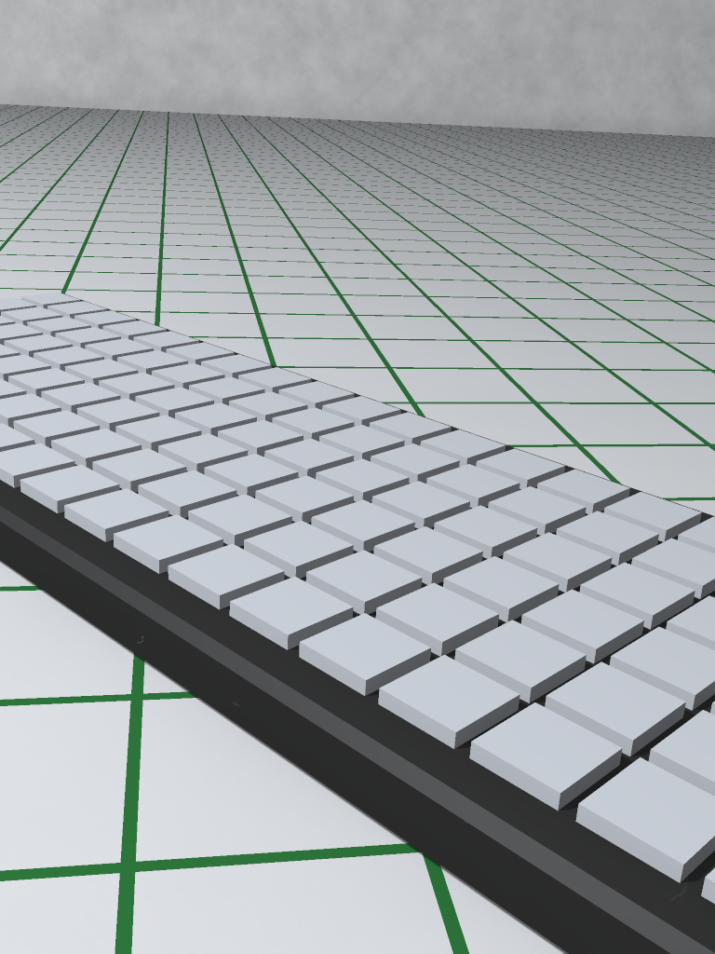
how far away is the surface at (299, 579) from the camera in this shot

207 mm

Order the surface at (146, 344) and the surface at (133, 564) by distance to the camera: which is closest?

The surface at (133, 564)

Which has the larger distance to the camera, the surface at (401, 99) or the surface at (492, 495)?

The surface at (401, 99)

